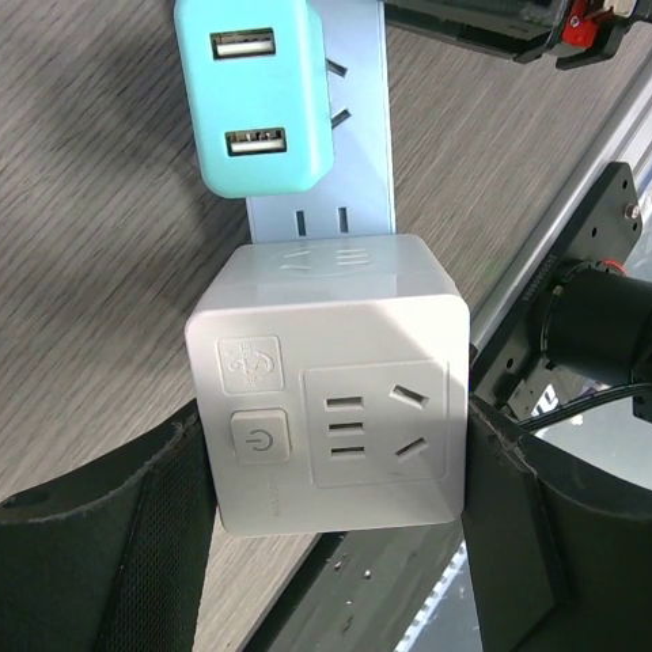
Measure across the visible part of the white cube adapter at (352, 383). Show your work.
Actual size ≈ 5.7 cm
Endpoints: (197, 394), (468, 375)
Size in pixels = sqrt((468 - 197)^2 + (394 - 375)^2) = 272 px
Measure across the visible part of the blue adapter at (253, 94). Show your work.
Actual size ≈ 2.9 cm
Endpoints: (190, 101), (327, 87)
Size in pixels = sqrt((327 - 190)^2 + (101 - 87)^2) = 138 px
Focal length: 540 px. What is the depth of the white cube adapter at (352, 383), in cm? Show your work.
Depth = focal length * actual size / size in pixels = 540 * 5.7 / 272 = 11.3 cm
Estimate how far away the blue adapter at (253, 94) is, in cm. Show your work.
Depth = focal length * actual size / size in pixels = 540 * 2.9 / 138 = 11.3 cm
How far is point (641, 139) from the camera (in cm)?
35.3
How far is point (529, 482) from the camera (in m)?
0.085
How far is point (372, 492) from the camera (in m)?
0.121
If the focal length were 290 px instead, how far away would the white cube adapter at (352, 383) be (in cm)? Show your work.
Depth = focal length * actual size / size in pixels = 290 * 5.7 / 272 = 6.1 cm
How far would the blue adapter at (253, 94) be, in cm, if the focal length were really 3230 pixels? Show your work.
Depth = focal length * actual size / size in pixels = 3230 * 2.9 / 138 = 67.9 cm
